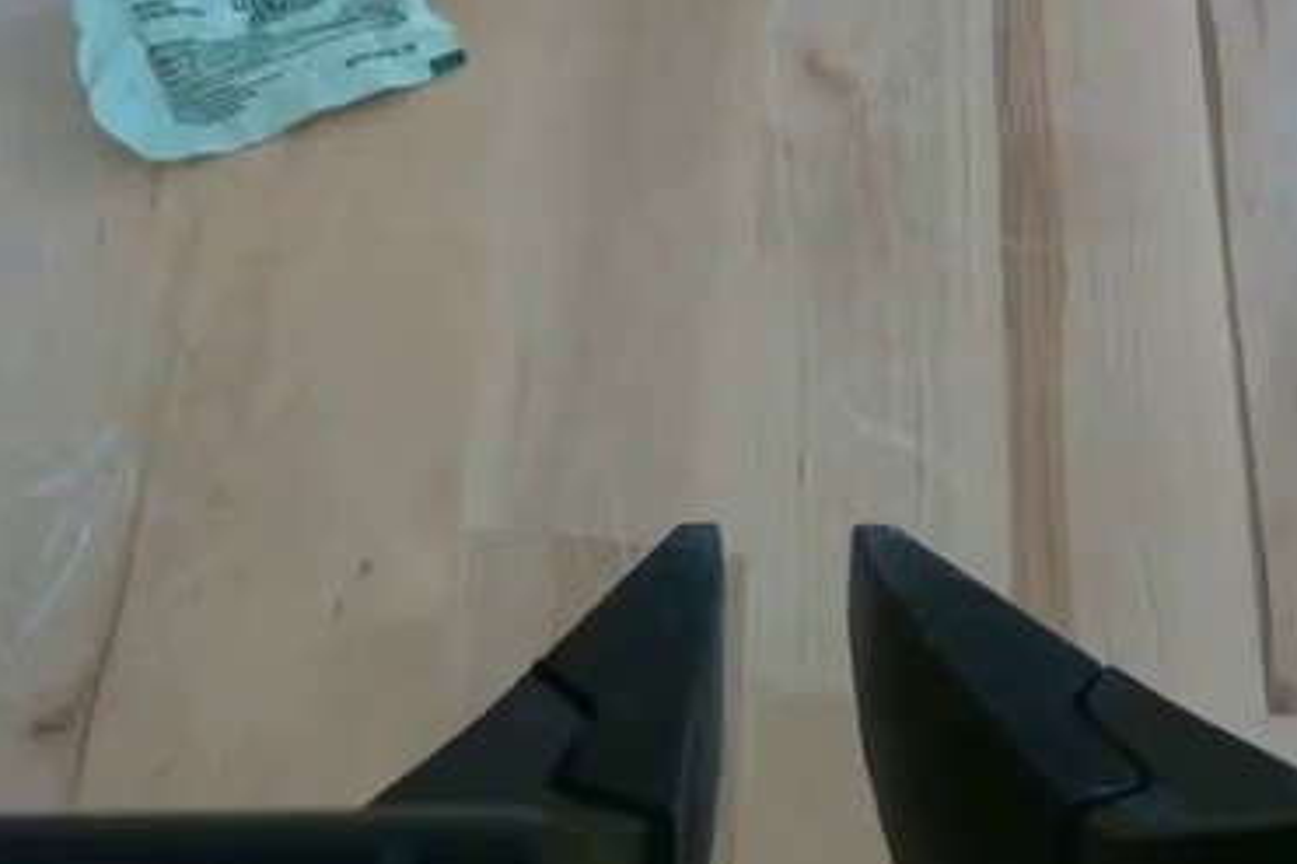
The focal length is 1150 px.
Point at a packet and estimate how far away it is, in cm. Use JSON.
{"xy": [256, 36], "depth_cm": 17.9}
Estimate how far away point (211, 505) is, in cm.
16.1
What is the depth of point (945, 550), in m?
0.18
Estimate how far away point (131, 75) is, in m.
0.17
